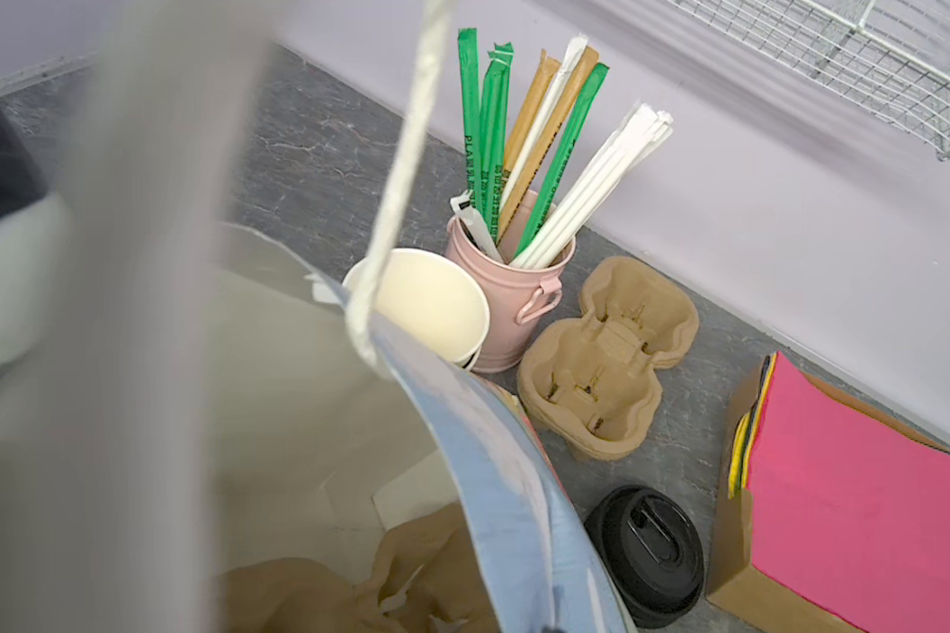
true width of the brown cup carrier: 0.09 m
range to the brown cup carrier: 0.51 m
